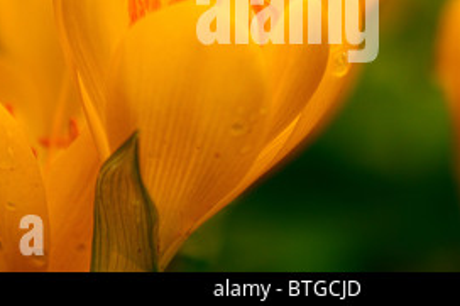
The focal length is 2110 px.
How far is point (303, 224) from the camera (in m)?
0.343
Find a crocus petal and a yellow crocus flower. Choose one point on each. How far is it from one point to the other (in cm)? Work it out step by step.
Crocus petal: at (186, 115), depth ≈ 23.9 cm
Yellow crocus flower: at (176, 71), depth ≈ 23.5 cm
Difference across the image ≈ 0.5 cm
Depth difference = 23.9 − 23.5 = 0.4 cm
Straight-line distance = √(difference across the image² + depth difference²) = √(0.5² + 0.4²) = 0.6 cm
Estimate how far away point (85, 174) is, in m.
0.244
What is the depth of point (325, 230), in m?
0.341
